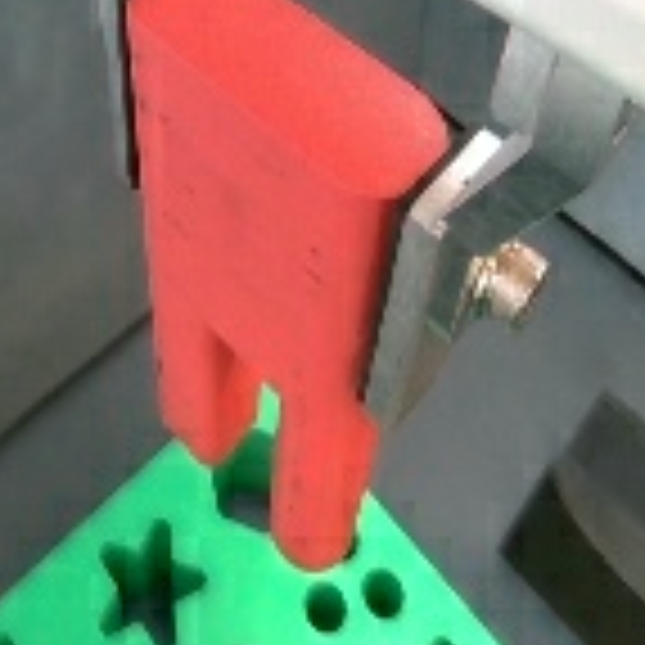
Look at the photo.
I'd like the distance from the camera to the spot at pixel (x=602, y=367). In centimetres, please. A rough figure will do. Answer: about 54 centimetres
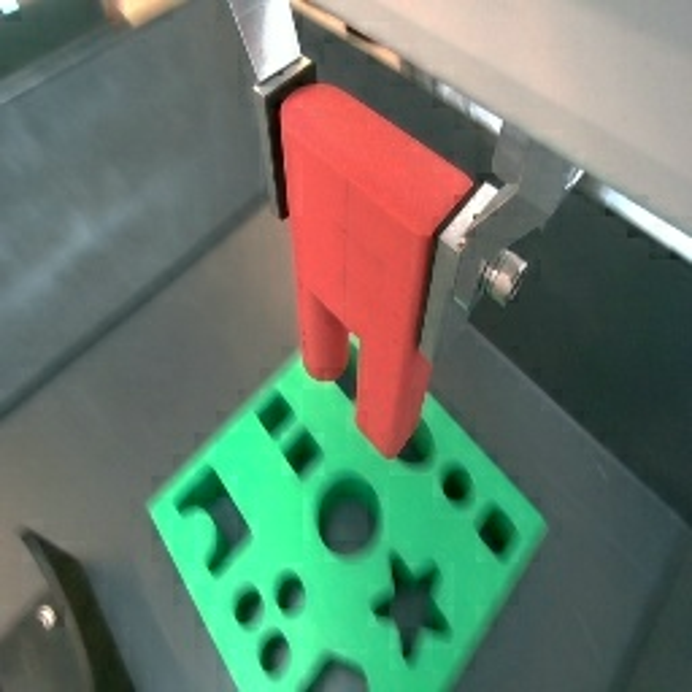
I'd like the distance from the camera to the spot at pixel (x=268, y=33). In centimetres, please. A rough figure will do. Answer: about 13 centimetres
